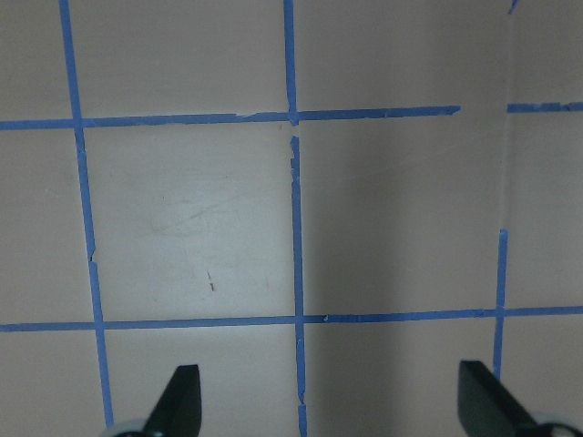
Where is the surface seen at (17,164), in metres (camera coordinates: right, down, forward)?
(-0.310, -0.063, 0.474)

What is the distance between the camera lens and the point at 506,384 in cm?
52.1

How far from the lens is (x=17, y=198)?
0.48 m

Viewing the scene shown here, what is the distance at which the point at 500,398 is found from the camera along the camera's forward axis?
0.12 meters

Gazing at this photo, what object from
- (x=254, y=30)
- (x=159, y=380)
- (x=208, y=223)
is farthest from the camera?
(x=159, y=380)

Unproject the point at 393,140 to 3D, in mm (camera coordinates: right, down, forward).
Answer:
(111, -89, 471)

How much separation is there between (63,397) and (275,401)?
263 mm

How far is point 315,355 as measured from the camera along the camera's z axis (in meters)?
0.51

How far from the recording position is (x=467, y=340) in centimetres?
51.1

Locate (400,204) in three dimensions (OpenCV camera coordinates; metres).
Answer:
(0.122, -0.018, 0.483)

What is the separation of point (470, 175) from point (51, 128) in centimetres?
47.1

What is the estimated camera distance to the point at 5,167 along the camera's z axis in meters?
0.47

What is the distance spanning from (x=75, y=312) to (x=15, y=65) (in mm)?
286

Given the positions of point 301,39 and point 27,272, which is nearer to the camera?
point 301,39

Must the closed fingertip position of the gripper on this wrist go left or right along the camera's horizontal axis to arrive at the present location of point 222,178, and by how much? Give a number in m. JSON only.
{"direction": "left", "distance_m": 0.093}

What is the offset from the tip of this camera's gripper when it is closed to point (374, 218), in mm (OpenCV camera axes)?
(80, -60, 325)

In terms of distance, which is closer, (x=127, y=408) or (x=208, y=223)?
(x=208, y=223)

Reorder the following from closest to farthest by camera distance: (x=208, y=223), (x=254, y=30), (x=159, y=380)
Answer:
(x=254, y=30)
(x=208, y=223)
(x=159, y=380)

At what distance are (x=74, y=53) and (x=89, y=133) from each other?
8.5 cm

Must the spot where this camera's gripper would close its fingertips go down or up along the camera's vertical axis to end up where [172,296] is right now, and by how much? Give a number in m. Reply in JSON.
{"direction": "down", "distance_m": 0.033}

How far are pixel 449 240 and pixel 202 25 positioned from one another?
0.36m

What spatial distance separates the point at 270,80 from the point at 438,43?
0.18 m

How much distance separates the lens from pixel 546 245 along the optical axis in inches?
19.34

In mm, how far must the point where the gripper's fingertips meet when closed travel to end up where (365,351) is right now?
375

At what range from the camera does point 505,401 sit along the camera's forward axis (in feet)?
0.38

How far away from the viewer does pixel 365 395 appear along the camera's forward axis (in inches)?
20.58

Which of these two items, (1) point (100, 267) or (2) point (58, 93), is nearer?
(2) point (58, 93)
